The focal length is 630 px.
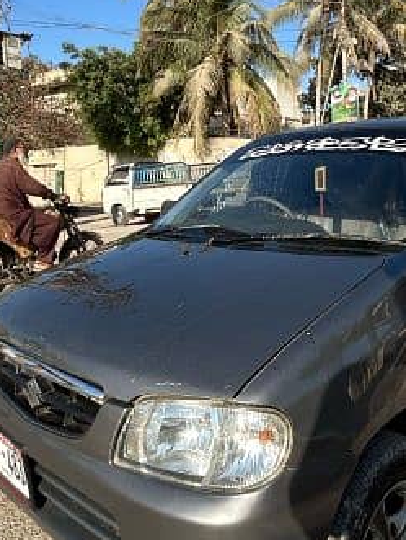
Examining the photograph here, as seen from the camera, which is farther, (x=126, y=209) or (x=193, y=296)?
(x=126, y=209)

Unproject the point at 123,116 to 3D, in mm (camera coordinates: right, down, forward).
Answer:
(-3441, -6753, 27132)

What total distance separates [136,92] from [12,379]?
26.5 meters

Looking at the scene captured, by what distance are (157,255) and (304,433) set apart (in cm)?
124

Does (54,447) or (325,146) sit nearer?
(54,447)

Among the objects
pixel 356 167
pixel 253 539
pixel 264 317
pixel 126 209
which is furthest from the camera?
pixel 126 209

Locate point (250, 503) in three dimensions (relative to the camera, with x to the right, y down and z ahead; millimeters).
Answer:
(121, 565, 1594)

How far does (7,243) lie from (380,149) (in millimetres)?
5305

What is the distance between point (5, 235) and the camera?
23.5 ft

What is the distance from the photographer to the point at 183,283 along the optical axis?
2.27 m

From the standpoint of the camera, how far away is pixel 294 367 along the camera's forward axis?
1.68 metres

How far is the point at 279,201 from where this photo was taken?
2.97 metres

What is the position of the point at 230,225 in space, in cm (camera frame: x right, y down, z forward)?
(13, -21, 292)

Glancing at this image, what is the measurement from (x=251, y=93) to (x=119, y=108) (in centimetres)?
585

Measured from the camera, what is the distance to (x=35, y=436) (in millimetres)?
2032

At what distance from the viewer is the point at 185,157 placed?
87.9 ft

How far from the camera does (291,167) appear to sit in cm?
314

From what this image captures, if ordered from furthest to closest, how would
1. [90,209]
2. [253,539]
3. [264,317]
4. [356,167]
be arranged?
[90,209]
[356,167]
[264,317]
[253,539]

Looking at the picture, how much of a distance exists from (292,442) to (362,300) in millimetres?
521

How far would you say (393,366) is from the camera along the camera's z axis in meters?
1.91

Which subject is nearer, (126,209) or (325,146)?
(325,146)

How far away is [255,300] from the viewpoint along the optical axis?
2007mm

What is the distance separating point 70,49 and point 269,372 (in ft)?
90.5
